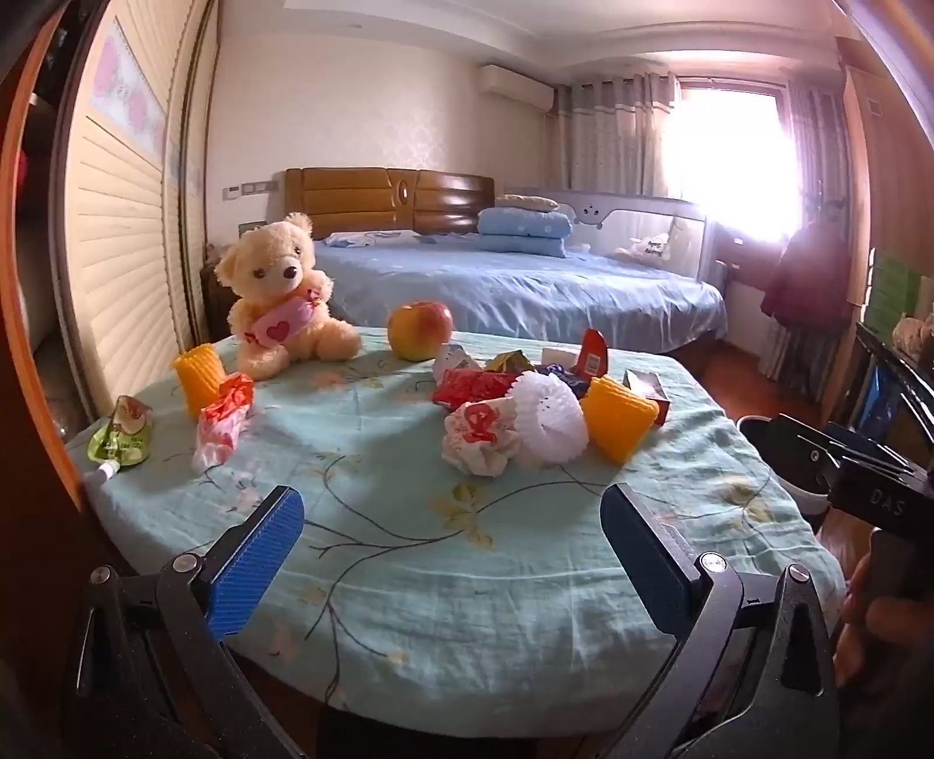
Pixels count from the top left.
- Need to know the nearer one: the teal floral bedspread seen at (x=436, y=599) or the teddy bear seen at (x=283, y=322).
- The teal floral bedspread is closer.
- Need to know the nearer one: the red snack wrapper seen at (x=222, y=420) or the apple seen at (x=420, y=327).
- The red snack wrapper is closer.
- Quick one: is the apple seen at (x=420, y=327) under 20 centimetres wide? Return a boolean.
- True
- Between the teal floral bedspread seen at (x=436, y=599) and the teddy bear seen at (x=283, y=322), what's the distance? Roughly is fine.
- Straight line: 15 inches.
